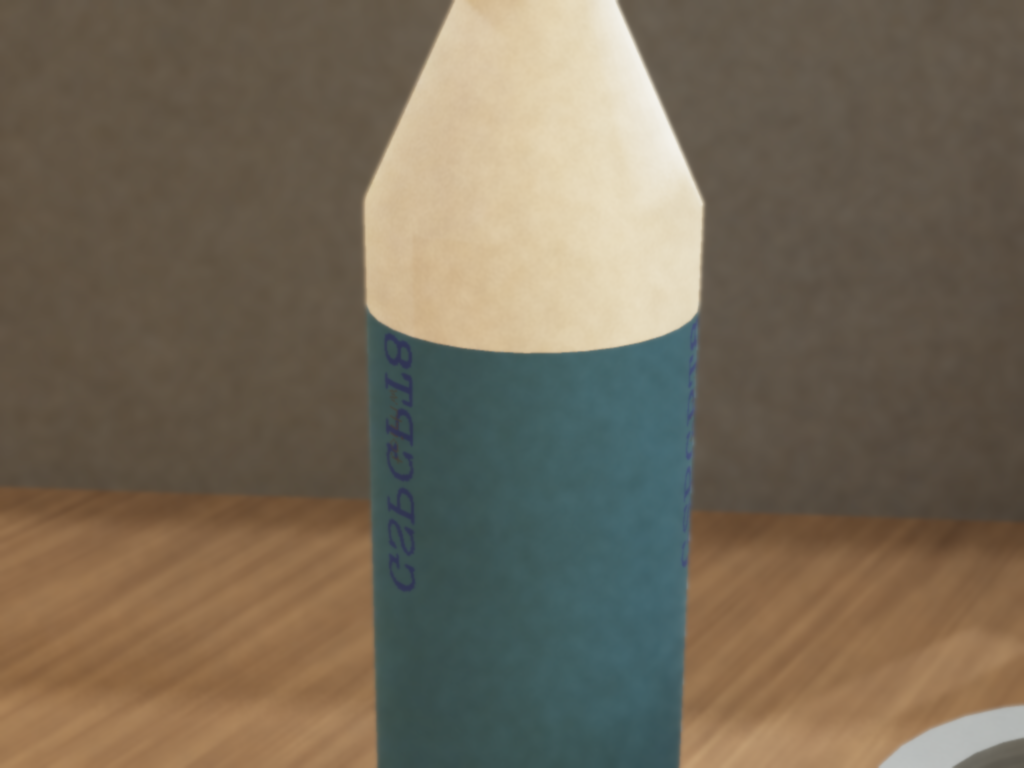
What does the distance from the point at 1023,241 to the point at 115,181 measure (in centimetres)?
24.8

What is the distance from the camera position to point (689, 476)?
335 mm

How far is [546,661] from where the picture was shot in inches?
12.74

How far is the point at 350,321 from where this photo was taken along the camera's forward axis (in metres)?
0.508

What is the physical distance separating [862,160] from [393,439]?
0.681 feet

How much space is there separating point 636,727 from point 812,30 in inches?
8.39

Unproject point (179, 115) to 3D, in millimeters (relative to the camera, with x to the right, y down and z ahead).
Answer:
(-90, -73, 491)

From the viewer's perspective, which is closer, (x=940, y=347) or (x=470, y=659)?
(x=470, y=659)

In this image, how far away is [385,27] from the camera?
18.86 inches

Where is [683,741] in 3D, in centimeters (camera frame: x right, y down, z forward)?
(3.8, 7.9, 40.1)

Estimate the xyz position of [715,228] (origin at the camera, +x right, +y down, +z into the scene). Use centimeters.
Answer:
(5.5, -4.2, 49.1)

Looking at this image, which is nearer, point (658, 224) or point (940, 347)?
point (658, 224)

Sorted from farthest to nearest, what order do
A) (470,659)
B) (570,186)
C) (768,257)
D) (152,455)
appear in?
1. (152,455)
2. (768,257)
3. (470,659)
4. (570,186)

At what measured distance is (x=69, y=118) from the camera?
49.4 cm

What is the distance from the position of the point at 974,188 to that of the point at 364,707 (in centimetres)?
21.2

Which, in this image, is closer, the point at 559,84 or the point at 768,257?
the point at 559,84

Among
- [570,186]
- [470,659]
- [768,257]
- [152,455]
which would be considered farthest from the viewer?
[152,455]

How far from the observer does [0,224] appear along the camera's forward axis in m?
0.506

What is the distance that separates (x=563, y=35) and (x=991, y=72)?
0.207 meters

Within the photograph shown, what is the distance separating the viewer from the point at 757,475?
1.688 ft

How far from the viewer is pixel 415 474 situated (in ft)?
1.050

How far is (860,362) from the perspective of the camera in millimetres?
501

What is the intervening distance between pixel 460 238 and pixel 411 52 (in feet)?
0.632
